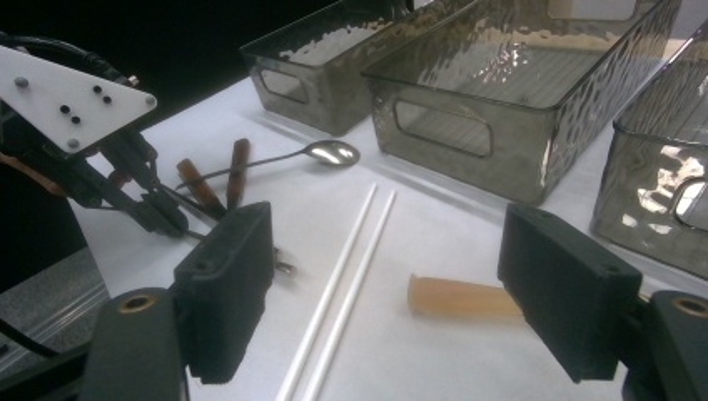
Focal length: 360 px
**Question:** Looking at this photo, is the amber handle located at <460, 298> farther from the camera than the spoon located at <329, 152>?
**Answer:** no

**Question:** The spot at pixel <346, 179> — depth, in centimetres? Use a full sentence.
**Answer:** The spot at pixel <346, 179> lies at roughly 31.8 cm from the camera.

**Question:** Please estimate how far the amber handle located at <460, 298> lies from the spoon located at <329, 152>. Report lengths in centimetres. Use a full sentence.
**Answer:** The segment joining the amber handle located at <460, 298> and the spoon located at <329, 152> has a length of 19.3 cm.

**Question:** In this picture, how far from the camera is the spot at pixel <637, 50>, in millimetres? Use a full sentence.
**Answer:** In this image, the depth of the spot at pixel <637, 50> is roughly 274 mm.

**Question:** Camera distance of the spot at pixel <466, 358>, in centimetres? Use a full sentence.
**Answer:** Looking through the camera, the spot at pixel <466, 358> is about 18.5 cm away.

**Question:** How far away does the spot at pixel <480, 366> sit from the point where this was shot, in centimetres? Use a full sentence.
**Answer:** The spot at pixel <480, 366> appears at a camera distance of 18.1 cm.

